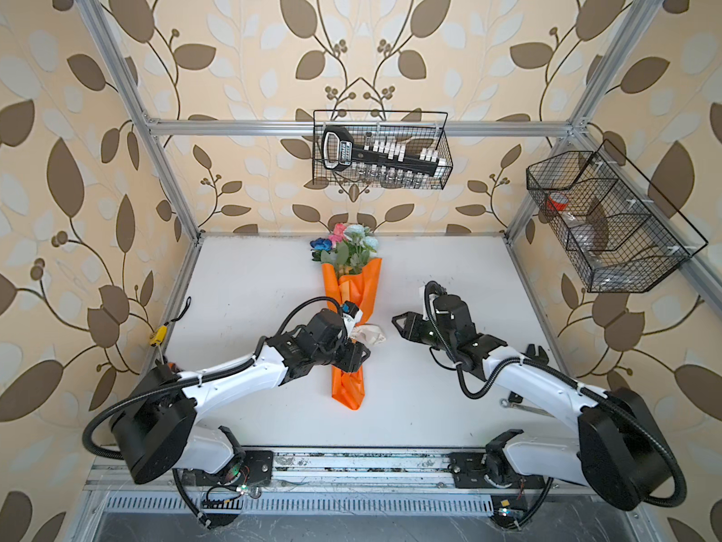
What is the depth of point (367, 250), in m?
1.152
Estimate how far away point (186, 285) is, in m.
1.109
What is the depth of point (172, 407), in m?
0.471
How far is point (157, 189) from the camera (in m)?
1.060
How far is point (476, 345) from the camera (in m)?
0.640
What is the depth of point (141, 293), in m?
0.951
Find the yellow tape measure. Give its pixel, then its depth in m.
(158, 338), 0.975 m
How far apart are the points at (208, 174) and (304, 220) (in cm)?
35.9
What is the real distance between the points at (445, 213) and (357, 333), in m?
0.577
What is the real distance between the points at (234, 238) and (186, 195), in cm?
21.7
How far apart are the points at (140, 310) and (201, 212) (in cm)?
42.0
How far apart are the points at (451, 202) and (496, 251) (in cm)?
25.6
